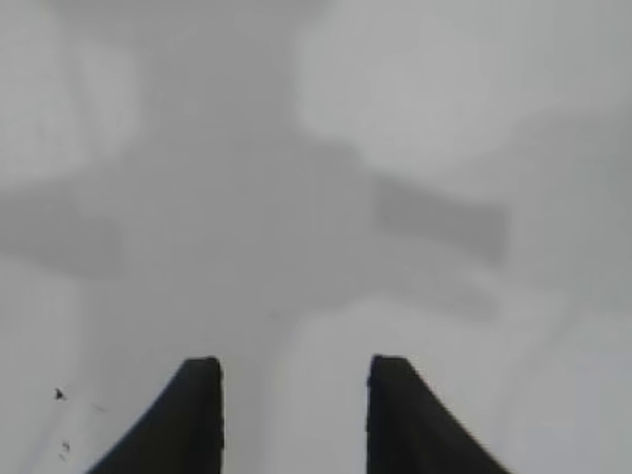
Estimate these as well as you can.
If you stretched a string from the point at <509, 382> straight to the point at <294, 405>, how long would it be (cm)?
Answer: 7.4 centimetres
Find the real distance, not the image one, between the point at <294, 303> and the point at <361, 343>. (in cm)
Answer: 2.7 centimetres
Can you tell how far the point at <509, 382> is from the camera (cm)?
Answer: 26.8 centimetres
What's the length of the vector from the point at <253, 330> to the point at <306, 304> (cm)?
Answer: 2.0 centimetres
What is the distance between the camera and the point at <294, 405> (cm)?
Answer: 27.2 centimetres
